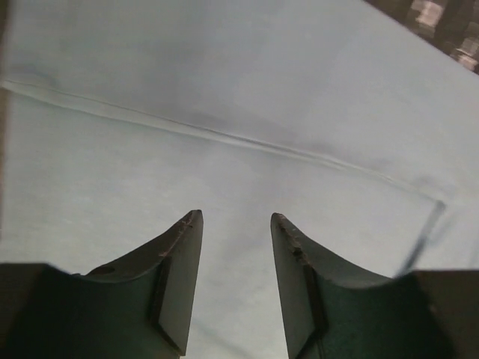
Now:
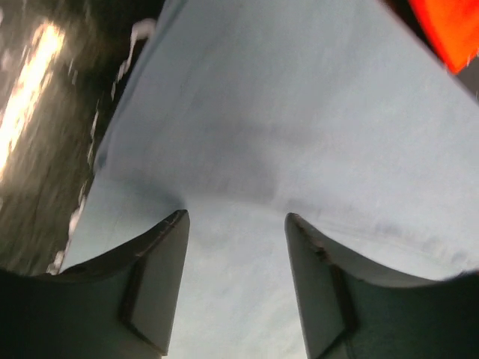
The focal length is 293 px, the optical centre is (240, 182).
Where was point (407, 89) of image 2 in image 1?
out of view
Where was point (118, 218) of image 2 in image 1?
[63, 78]
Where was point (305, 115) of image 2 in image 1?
out of view
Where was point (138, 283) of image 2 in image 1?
on the gripper
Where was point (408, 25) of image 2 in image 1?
out of view
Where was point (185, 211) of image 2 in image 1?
on the gripper
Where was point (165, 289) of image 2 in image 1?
on the gripper
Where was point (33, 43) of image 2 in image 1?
out of view
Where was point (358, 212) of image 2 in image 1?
[300, 85]
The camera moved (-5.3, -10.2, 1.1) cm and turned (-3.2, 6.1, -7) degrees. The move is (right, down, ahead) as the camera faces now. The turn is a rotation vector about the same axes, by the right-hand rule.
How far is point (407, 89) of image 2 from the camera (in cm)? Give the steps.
In image 1: out of view, so can't triangulate
Depth: about 16.8 cm
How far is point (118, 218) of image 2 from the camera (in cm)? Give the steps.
In image 1: (63, 78)
Lens distortion: small
Without the rotation = (63, 78) rotated by (3.2, -6.1, 7) degrees = (29, 26)
Disparity in y = 26 - 218 = -192 px
Pixels from centre = 26 - 182 = -156 px
Depth = (focal length * move down - pixels from centre * move ahead) / disparity = (293 * (-10.2) - (-156) * 1.1) / (-192) = (-2988.6 - (-171.6)) / (-192) = -2817 / (-192) = 14.7 cm
